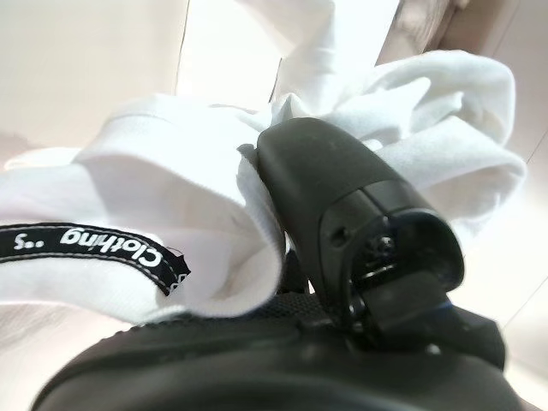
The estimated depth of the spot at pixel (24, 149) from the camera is 0.407 meters.
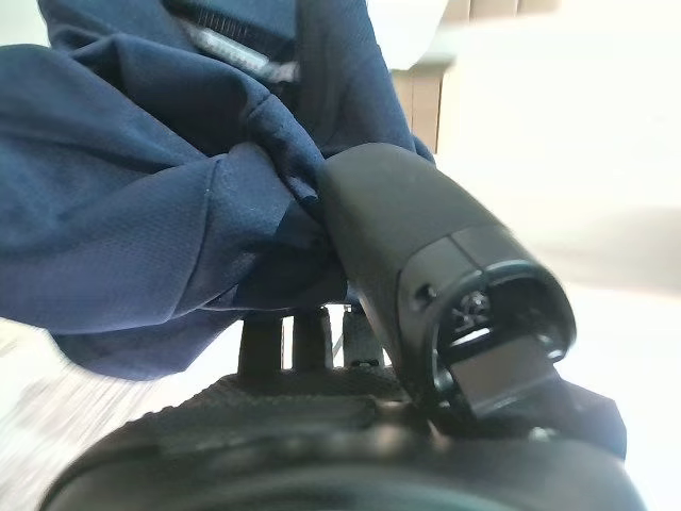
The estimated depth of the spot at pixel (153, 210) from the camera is 0.080 meters.
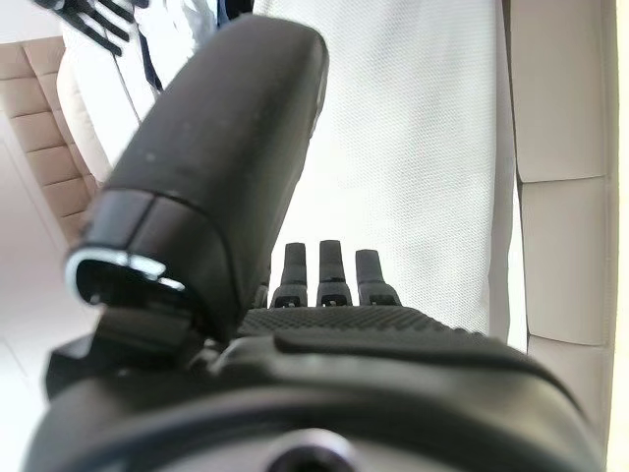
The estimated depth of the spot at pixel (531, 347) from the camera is 0.477 meters.
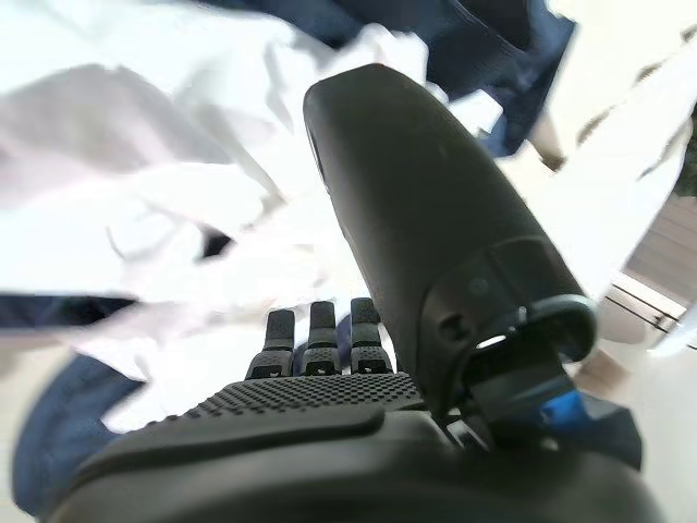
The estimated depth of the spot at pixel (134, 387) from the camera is 0.253 meters.
